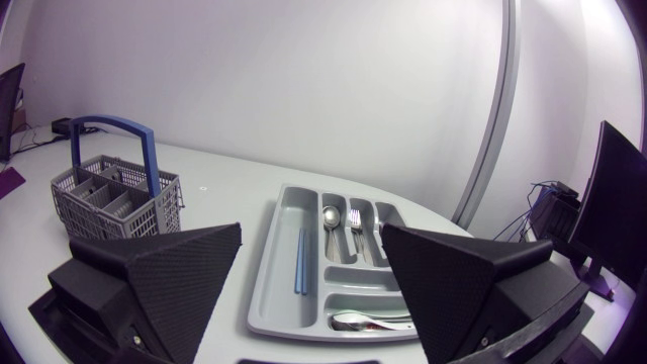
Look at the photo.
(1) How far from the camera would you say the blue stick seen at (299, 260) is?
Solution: 37.7 cm
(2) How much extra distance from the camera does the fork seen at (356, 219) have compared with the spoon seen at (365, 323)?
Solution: 26.7 cm
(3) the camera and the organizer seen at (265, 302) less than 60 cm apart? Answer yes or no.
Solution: yes
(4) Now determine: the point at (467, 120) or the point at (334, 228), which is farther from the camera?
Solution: the point at (467, 120)
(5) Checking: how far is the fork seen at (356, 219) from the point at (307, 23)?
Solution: 61.7 cm
